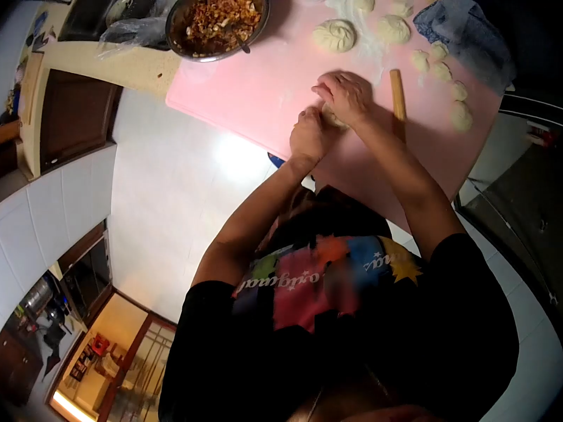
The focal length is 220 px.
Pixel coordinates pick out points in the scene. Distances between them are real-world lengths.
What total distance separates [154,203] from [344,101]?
1.567m

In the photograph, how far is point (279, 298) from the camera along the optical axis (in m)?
0.212

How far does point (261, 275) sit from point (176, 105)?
445 millimetres

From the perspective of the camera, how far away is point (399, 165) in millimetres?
323

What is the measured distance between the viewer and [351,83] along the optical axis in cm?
36.0

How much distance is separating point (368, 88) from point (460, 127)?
0.321 metres

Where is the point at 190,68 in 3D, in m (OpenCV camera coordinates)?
(-0.214, -0.338, 0.398)

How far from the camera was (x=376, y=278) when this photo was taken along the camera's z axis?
20.0 cm

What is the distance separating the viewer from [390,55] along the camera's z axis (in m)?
0.355

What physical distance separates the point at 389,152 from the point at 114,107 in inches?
68.10

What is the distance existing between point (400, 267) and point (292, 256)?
128 mm

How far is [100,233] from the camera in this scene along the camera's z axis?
5.518 ft

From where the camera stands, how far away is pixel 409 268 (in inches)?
7.74

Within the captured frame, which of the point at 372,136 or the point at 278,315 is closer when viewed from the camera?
the point at 278,315

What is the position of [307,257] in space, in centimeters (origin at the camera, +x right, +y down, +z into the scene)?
(3.1, 5.6, 25.5)

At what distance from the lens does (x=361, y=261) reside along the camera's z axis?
0.227 metres

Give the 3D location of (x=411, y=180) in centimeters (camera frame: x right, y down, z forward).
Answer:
(21.2, -4.9, 30.6)

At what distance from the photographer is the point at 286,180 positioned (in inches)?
13.85

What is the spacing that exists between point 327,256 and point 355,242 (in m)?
0.042
